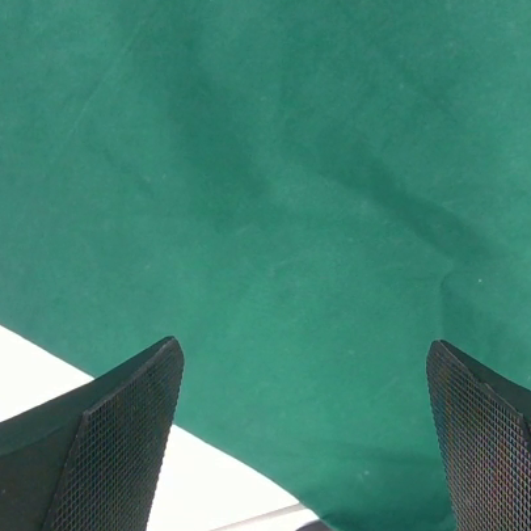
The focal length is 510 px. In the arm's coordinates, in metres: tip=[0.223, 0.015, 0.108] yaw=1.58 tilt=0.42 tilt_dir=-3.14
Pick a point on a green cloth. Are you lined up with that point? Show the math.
Green cloth: at (312, 171)
Going straight down, the gripper lands at: (306, 236)
Error right in the image ~ 0.003 m
Error up in the image ~ 0.031 m
Image right, in the arm's axes = (cos(yaw), sin(yaw)) = (cos(1.58), sin(1.58)) = (-0.009, 1.000)
Image up, in the arm's axes = (-sin(yaw), cos(yaw)) = (-1.000, -0.009)
Move = error right * image right + error up * image up = 0.003 * (-0.009, 1.000) + 0.031 * (-1.000, -0.009) = (-0.031, 0.003) m
Goal = tip + move = (0.223, 0.015) + (-0.031, 0.003) = (0.192, 0.018) m
Distance to move = sqrt((-0.031)**2 + 0.003**2) = 0.031 m
Lined up (within 0.02 m)? 0.031 >= 0.02, so no
